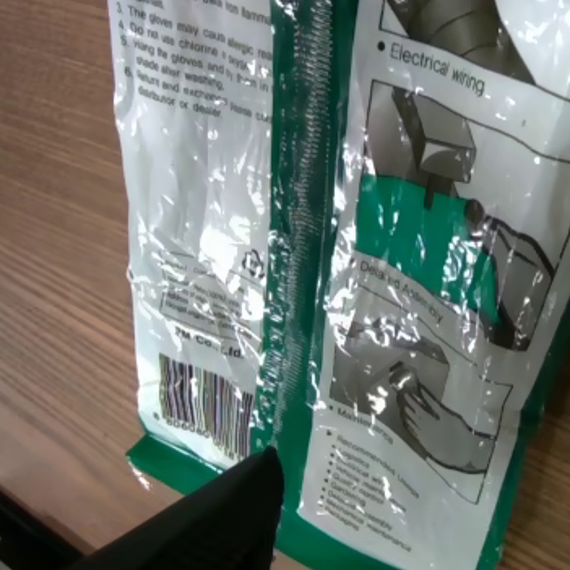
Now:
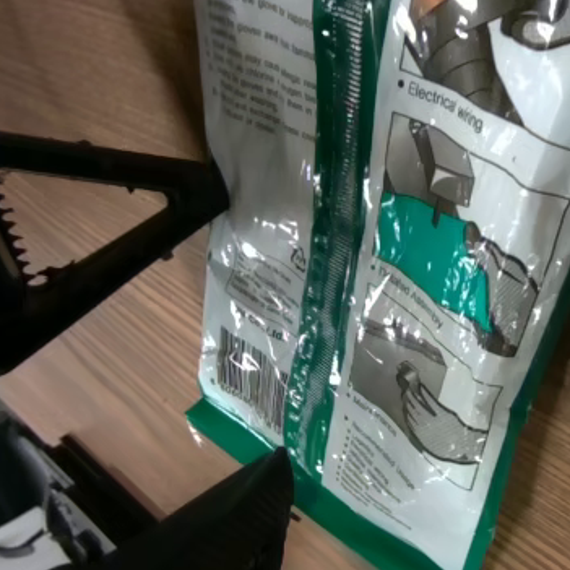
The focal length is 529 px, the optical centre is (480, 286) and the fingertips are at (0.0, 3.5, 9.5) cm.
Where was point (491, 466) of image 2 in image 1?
[499, 477]
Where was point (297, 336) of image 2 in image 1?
[261, 351]
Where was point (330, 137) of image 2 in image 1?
[291, 114]
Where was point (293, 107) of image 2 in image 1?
[243, 84]
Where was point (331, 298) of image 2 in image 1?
[300, 303]
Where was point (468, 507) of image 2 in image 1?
[474, 523]
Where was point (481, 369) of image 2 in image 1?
[489, 366]
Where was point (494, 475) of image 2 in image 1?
[503, 486]
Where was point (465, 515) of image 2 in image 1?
[470, 532]
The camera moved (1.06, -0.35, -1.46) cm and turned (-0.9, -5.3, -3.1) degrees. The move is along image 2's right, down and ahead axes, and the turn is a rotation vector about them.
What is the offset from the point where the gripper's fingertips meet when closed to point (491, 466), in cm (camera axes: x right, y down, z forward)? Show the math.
In image 1: (499, 477)
Lens distortion: small
Without the rotation = (499, 477) rotated by (0.9, 5.3, 3.1) degrees = (538, 471)
Shift in x = 538 - 491 = 47 px
Pixels from centre = 538 - 480 = 58 px
Depth = (focal length * move right - pixels from centre * move ahead) / shift = (529 * 1.06 - 58 * (-1.46)) / 47 = (560.74 - (-84.68)) / 47 = 645.42 / 47 = 13.7 cm
Right of the camera = (x - centre x) * depth / focal length = (491 - 480) * 13.7 / 529 = 0.3 cm
Down from the camera = (y - centre y) * depth / focal length = (466 - 286) * 13.7 / 529 = 4.7 cm
From the fingertips = (right, down, depth) - fingertips = (0.3, 4.7, 13.7) - (0.0, 3.5, 9.5) = (0.3, 1.2, 4.2) cm
Between the fingers? no
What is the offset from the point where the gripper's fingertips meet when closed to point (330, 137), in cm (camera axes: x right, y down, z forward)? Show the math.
In image 1: (291, 114)
Lens distortion: small
Without the rotation = (291, 114) rotated by (0.9, 5.3, 3.1) degrees = (353, 101)
Shift in y = 101 - 137 = -36 px
Pixels from centre = 101 - 286 = -185 px
Depth = (focal length * move down - pixels from centre * move ahead) / shift = (529 * (-0.35) - (-185) * (-1.46)) / (-36) = (-185.15 - 270.1) / (-36) = -455.25 / (-36) = 12.6 cm
Right of the camera = (x - centre x) * depth / focal length = (330 - 480) * 12.6 / 529 = -3.6 cm
Down from the camera = (y - centre y) * depth / focal length = (137 - 286) * 12.6 / 529 = -3.5 cm
From the fingertips = (right, down, depth) - fingertips = (-3.6, -3.5, 12.6) - (0.0, 3.5, 9.5) = (-3.6, -7.0, 3.1) cm
Between the fingers? no
